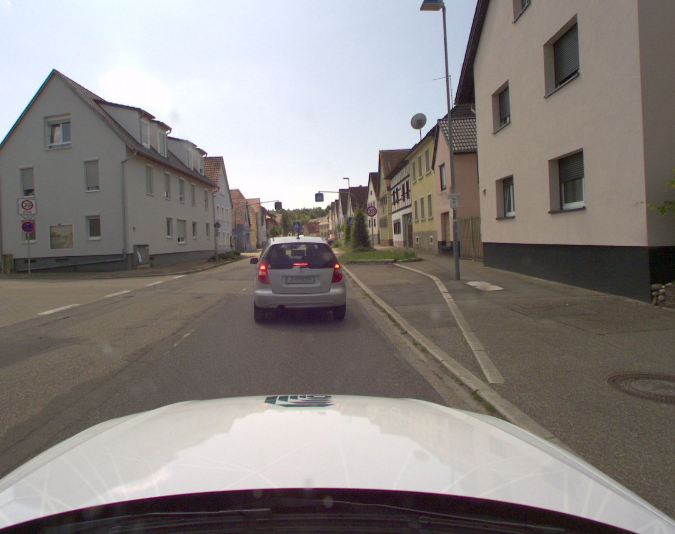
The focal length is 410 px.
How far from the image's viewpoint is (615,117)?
8.04m

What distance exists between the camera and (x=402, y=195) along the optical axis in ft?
118

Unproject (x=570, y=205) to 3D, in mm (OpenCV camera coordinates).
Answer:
(5422, -1478, 10261)

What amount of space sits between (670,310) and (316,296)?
217 inches

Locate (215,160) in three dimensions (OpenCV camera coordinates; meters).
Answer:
(-12.60, -10.78, 40.10)

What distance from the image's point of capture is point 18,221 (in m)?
21.6

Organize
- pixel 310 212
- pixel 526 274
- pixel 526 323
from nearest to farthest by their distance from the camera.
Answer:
pixel 526 323, pixel 526 274, pixel 310 212

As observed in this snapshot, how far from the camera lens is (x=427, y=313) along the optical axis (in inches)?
315

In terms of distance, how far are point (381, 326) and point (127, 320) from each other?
190 inches

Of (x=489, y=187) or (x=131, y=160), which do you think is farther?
(x=131, y=160)

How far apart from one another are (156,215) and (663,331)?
2431 cm

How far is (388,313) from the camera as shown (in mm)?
8276

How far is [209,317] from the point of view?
802 centimetres

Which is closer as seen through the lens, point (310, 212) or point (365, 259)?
point (365, 259)

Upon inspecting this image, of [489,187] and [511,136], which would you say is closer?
[511,136]

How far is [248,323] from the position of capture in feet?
24.3

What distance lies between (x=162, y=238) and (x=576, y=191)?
22.3m

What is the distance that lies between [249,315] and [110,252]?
1644 cm

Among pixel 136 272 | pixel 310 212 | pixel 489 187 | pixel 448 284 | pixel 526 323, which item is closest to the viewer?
pixel 526 323

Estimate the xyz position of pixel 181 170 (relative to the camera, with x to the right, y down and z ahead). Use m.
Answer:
(-10.92, -6.64, 26.95)

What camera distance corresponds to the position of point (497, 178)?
13.9 m

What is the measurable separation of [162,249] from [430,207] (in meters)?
17.5

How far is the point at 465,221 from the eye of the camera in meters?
19.8
